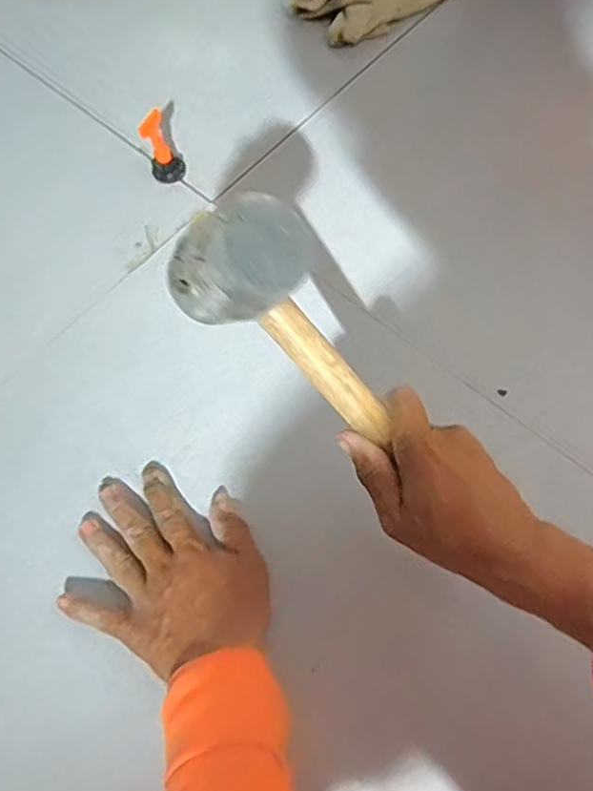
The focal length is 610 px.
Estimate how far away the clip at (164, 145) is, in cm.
60.6
